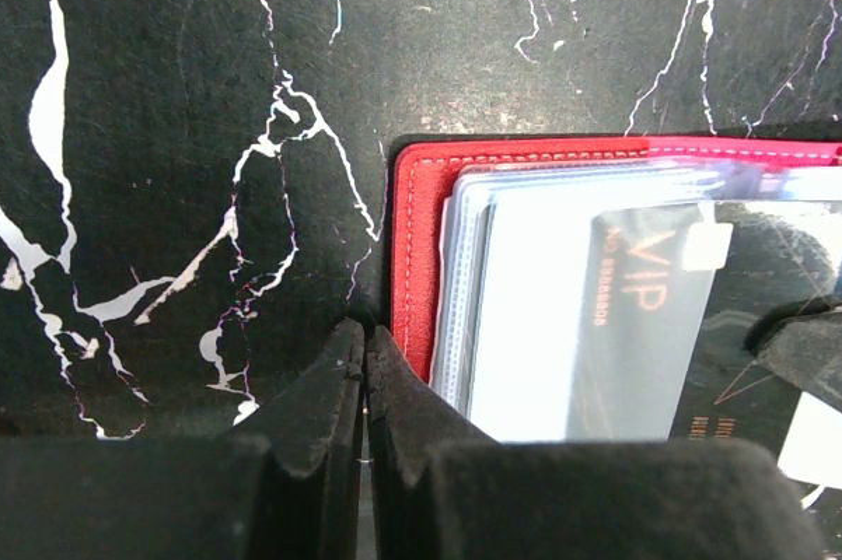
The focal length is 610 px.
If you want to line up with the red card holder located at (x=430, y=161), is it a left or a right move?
right
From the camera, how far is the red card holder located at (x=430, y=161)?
130mm
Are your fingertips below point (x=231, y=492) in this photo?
no
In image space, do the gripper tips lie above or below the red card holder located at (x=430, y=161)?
below
